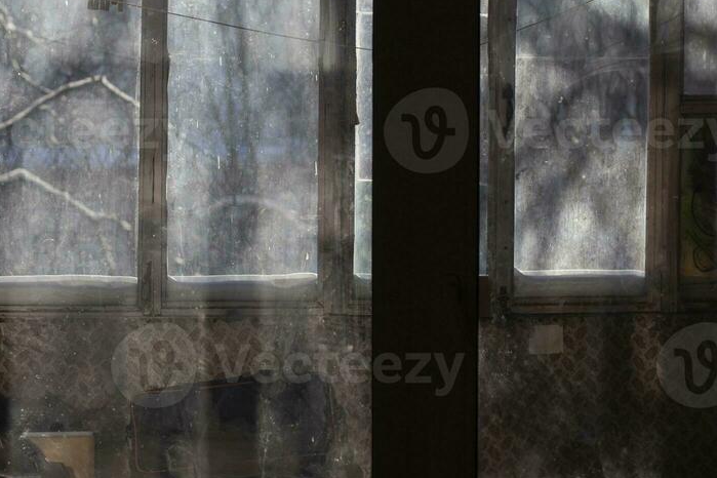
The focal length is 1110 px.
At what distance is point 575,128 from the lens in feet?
7.37

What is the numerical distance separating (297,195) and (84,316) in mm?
502

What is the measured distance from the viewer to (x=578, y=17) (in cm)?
223

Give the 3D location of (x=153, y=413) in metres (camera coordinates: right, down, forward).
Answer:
(-0.42, 0.36, 2.27)

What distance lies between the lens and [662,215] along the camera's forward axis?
2269 mm

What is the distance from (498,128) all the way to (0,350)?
3.63ft

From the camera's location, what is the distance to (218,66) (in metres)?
2.22

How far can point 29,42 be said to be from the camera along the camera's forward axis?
219 centimetres

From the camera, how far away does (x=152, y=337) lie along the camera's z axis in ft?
7.38

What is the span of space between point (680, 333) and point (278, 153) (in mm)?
863

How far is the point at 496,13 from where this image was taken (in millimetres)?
2219

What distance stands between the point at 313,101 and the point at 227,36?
0.22 m

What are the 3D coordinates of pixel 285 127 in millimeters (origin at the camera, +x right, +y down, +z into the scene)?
(-147, -225, 2236)

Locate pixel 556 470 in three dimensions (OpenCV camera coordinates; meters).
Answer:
(0.38, 0.45, 2.29)

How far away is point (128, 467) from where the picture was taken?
7.47 feet

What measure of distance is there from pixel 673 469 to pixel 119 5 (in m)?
1.43

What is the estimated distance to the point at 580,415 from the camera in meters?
2.29

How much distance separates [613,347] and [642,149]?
1.29 ft
